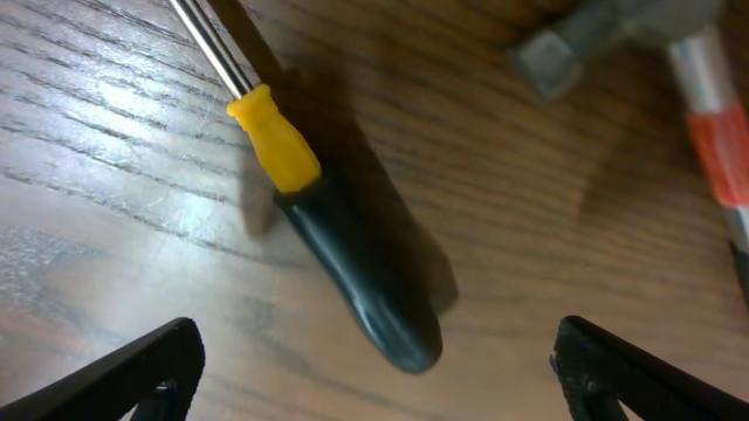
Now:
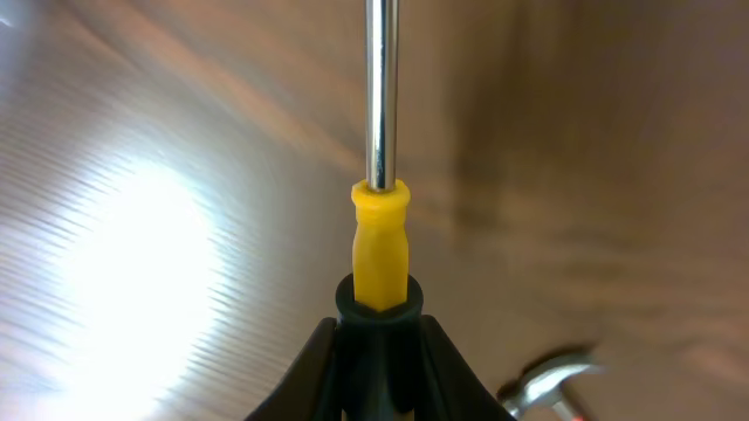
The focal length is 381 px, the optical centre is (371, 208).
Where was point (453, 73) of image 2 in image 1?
out of view
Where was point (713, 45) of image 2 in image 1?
out of view
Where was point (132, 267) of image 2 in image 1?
out of view
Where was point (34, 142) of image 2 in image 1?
out of view
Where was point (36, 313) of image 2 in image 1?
out of view
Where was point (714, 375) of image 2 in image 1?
out of view
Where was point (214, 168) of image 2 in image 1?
out of view
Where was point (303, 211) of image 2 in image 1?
out of view
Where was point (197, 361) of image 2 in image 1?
out of view
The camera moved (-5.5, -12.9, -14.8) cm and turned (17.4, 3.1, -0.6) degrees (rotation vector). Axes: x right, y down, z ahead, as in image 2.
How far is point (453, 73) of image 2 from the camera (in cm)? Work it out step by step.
Same point in image 1: out of view, so can't triangulate
Estimated depth ≈ 18.7 cm
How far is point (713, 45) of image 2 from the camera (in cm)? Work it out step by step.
Same point in image 1: out of view, so can't triangulate
Estimated depth ≈ 19.6 cm
